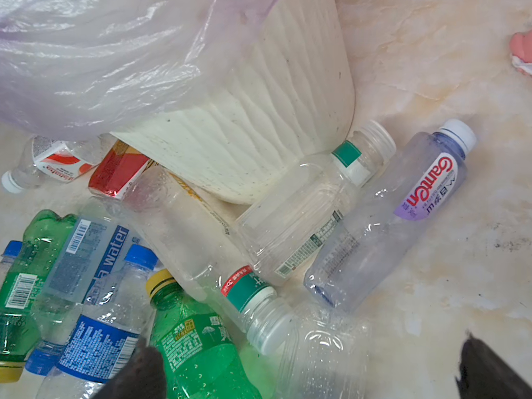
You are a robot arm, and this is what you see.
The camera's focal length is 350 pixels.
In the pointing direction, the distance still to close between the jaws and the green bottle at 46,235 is 10.2 in.
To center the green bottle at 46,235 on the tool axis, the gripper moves 12.0 in to the left and 6.3 in down.
